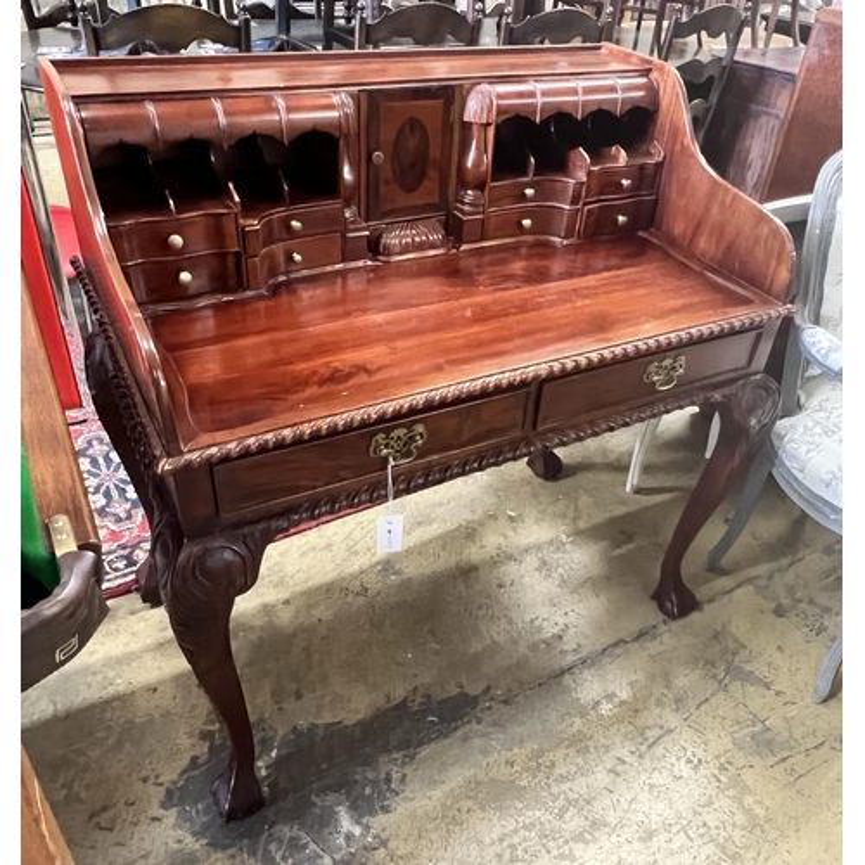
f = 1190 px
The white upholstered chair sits 2.24 m from the camera.
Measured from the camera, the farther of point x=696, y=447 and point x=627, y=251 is point x=696, y=447.
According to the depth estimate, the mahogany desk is 1.86 m from the camera.
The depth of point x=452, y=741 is 2.05 m.
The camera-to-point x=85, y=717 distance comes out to 2.04 m.
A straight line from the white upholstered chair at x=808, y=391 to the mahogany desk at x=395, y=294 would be 0.86 m long.
